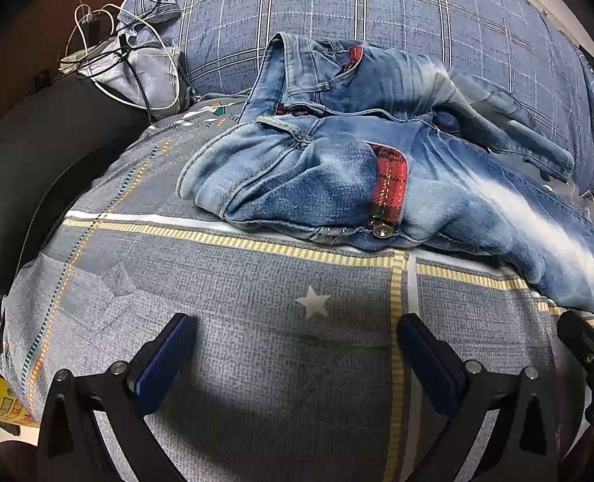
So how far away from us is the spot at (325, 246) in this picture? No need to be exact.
Approximately 5in.

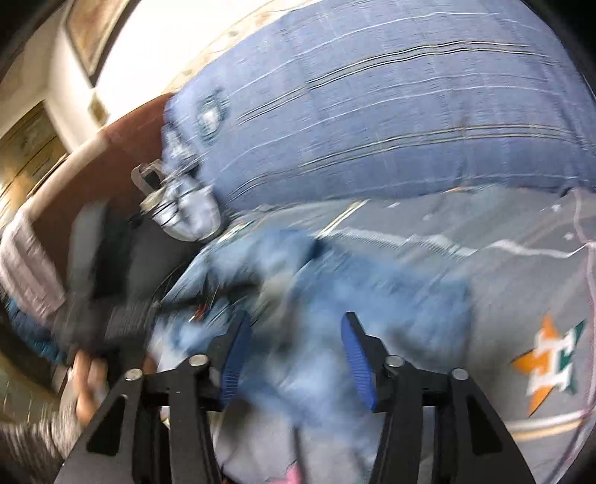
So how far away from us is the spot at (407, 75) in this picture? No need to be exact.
Approximately 10in.

